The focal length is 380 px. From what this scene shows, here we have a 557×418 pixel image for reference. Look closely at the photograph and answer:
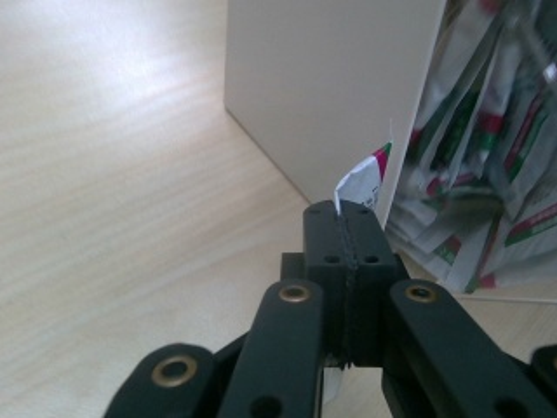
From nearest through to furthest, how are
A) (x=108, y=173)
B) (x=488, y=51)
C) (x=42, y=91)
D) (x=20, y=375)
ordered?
(x=488, y=51)
(x=20, y=375)
(x=108, y=173)
(x=42, y=91)

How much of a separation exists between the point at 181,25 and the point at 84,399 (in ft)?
0.756

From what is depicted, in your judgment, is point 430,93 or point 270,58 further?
point 270,58

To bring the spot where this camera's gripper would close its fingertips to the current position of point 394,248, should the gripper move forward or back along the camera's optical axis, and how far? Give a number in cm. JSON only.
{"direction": "forward", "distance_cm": 5.4}

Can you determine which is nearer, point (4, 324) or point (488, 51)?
point (488, 51)

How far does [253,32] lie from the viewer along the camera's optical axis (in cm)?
16.6

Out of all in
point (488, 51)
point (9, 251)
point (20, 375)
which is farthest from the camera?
point (9, 251)

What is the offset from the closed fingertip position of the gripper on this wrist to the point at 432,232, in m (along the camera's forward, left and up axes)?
(0.039, -0.047, -0.002)

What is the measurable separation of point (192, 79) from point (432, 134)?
0.156 meters

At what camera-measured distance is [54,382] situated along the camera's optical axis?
0.130 metres

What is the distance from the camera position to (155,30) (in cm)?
25.2

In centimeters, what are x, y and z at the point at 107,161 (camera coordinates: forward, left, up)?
(18.6, 8.2, 2.3)

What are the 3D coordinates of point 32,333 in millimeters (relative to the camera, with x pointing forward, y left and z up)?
(138, 87, -44)

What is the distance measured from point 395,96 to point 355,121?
2.2 cm

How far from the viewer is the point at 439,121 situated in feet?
0.410

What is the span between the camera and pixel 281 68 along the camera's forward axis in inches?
6.36

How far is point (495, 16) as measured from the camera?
3.99 inches

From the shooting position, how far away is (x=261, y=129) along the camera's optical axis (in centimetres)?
19.6

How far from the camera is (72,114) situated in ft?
0.653

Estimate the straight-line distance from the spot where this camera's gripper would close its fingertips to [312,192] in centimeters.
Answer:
7.2

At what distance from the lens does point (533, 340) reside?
16.6 cm

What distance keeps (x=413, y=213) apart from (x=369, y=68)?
61mm

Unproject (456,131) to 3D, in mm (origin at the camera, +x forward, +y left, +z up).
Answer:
(127, -62, 27)

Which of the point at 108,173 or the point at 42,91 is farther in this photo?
the point at 42,91

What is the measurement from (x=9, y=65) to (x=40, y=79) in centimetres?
1.9

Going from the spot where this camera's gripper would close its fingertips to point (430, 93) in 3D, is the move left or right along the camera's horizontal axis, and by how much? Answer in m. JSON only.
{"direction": "right", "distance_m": 0.033}

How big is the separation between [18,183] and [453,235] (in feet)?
0.613
